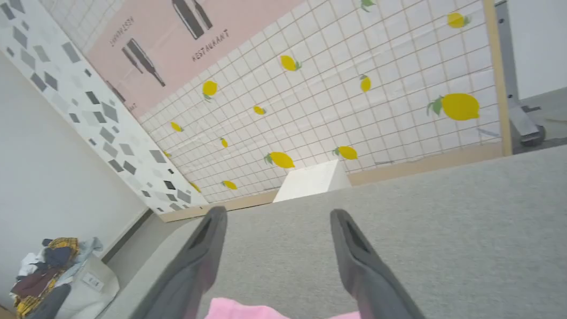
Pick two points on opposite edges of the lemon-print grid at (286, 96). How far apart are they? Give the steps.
Real size ≈ 124.8 cm
Endpoints: (145, 127), (489, 53)
Size in the image = √((489 − 145)² + (127 − 53)²) = 352 px
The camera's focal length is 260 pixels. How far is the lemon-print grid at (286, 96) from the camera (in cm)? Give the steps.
Distance = focal length × real size / size in the image = 260 × 124.8 / 352 = 92.2 cm
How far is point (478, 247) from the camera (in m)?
0.22
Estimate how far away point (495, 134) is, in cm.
69.3
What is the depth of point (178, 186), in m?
1.45
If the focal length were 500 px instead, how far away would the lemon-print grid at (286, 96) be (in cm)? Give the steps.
Distance = focal length × real size / size in the image = 500 × 124.8 / 352 = 177.3 cm
